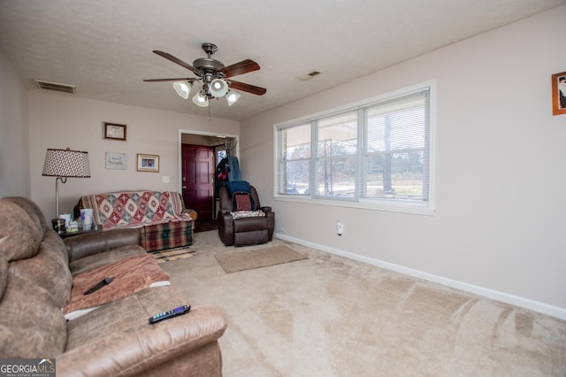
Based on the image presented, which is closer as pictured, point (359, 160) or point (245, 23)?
point (245, 23)

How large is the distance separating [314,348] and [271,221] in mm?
2864

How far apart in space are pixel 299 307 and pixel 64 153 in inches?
119

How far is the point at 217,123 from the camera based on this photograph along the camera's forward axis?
5.76 m

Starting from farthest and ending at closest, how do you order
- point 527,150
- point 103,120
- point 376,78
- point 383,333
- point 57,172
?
point 103,120 > point 376,78 > point 57,172 > point 527,150 > point 383,333

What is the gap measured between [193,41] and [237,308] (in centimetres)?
262

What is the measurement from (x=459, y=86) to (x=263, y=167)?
3586 mm

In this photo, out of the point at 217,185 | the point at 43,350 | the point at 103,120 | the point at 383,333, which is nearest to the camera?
the point at 43,350

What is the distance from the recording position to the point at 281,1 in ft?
6.63

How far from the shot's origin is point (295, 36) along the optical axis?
252cm

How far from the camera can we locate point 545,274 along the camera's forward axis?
7.13 feet

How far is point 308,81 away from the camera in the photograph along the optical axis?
367 centimetres

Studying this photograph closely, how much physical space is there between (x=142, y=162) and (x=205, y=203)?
2337 millimetres

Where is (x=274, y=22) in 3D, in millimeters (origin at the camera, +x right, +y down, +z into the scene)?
(-75, -1488, 2295)

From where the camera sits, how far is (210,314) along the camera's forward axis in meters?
1.05

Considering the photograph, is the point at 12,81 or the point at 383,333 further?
the point at 12,81

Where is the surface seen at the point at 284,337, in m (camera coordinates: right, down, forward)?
(0.01, 1.08, 1.86)

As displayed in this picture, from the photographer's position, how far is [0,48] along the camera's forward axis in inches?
104

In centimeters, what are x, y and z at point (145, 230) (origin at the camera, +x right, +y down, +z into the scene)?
(-212, 65, 394)

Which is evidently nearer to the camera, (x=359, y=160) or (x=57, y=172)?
(x=57, y=172)

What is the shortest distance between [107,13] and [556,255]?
14.0 feet

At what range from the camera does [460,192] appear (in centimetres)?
264

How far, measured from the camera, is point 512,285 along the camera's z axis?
2322 millimetres
